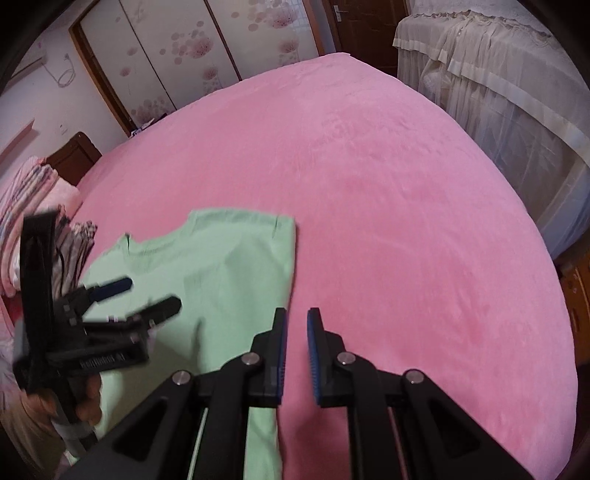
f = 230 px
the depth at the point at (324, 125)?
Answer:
33.8 cm
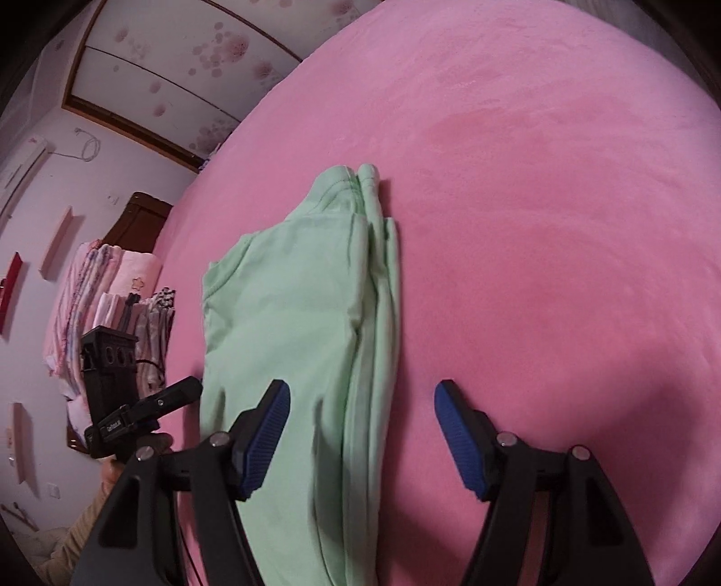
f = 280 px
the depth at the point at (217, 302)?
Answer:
22.7 cm
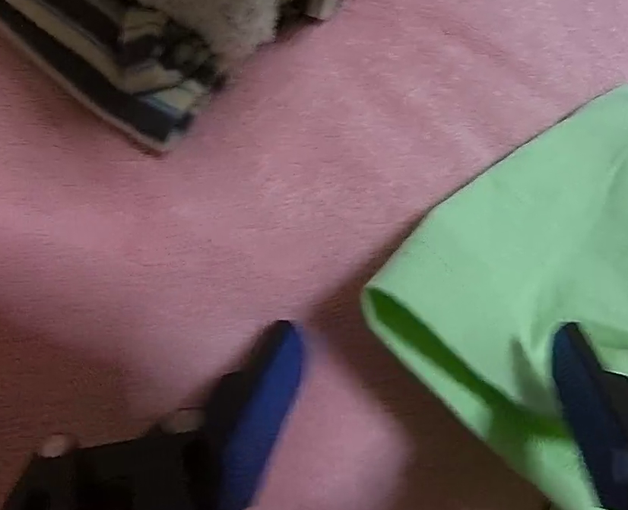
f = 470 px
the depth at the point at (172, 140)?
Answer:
11.5 cm
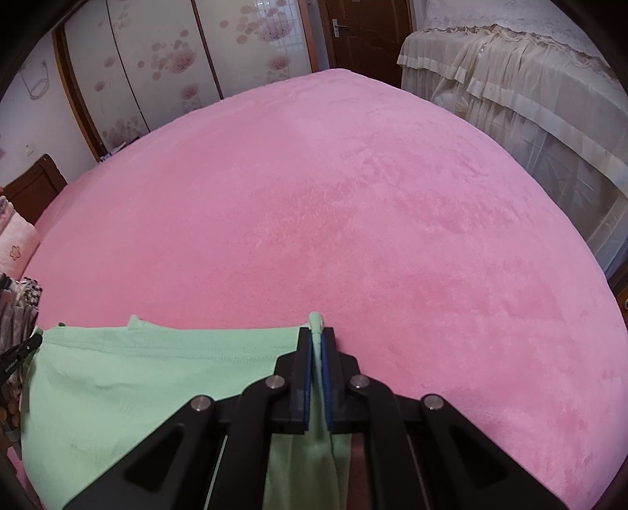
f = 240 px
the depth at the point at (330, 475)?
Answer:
7.8 cm
